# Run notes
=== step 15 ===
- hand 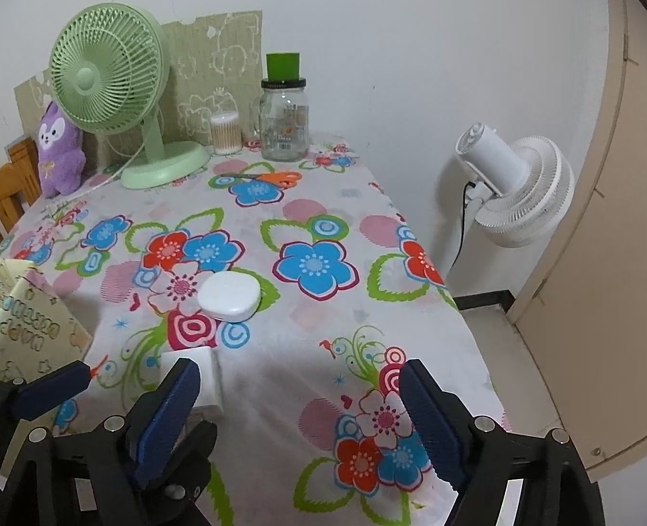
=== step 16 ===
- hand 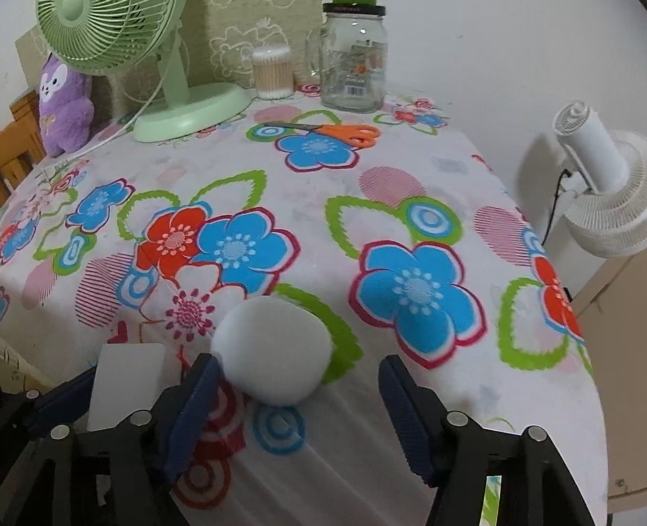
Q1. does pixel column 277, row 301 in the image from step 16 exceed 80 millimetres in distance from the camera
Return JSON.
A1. {"value": true}

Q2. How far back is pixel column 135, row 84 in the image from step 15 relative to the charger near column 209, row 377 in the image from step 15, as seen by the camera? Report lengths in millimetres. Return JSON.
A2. {"value_mm": 107}

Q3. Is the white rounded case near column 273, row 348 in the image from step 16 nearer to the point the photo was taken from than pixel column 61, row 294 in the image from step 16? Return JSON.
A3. {"value": true}

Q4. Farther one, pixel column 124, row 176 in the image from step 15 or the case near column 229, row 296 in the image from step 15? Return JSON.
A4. {"value": "pixel column 124, row 176 in the image from step 15"}

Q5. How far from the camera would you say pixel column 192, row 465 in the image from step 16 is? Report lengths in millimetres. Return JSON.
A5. {"value_mm": 98}

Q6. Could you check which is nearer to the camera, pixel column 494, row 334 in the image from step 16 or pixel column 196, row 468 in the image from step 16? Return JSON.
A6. {"value": "pixel column 196, row 468 in the image from step 16"}

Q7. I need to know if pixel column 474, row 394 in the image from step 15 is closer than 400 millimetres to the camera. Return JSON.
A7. {"value": true}

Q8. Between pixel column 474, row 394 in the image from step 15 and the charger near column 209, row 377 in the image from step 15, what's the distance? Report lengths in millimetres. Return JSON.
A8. {"value_mm": 195}

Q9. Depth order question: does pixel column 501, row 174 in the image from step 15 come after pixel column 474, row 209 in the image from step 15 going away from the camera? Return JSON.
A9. {"value": false}

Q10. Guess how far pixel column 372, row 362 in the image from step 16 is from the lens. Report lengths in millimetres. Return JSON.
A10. {"value_mm": 134}

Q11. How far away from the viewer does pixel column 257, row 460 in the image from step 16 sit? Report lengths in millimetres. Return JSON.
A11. {"value_mm": 103}

